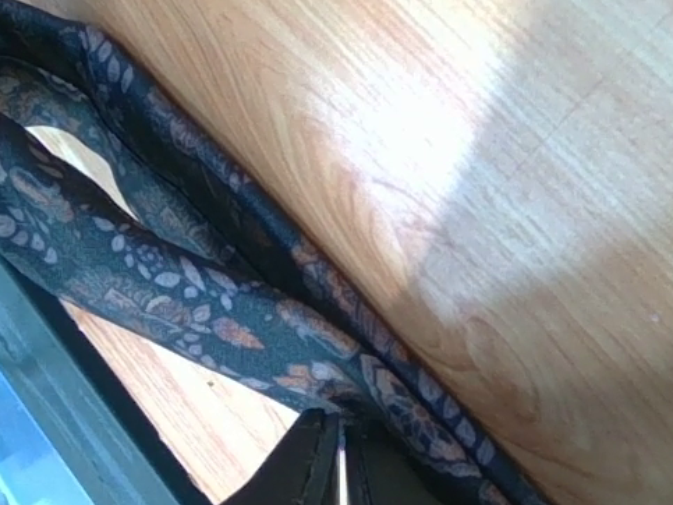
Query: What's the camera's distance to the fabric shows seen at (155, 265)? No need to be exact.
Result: 6 inches
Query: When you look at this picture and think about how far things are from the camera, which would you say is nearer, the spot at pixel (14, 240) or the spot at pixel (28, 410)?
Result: The spot at pixel (14, 240)
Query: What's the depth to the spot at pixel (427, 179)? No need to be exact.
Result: 4 inches
